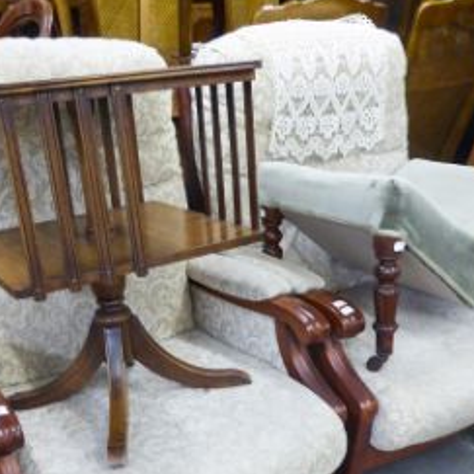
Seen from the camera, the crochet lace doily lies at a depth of 1.8 meters.
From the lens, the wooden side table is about 1.2 meters away.
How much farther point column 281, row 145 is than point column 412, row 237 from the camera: 0.3 meters.
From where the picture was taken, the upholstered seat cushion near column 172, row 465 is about 1.3 meters away.
